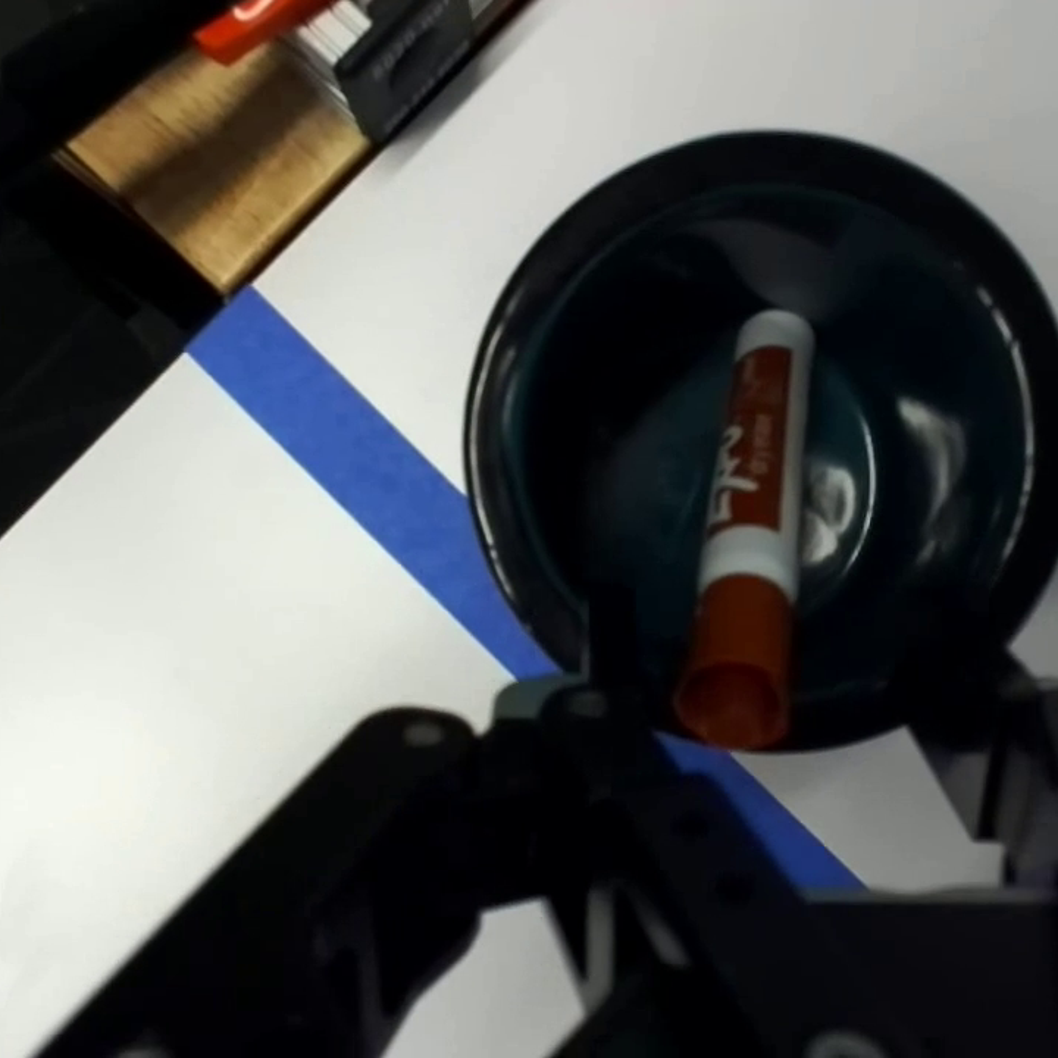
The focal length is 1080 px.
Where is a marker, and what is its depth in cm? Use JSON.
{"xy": [732, 688], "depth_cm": 16.1}
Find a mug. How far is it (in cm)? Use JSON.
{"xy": [973, 479], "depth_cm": 19.4}
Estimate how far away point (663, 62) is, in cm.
27.5
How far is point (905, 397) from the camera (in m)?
0.22
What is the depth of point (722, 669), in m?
0.16
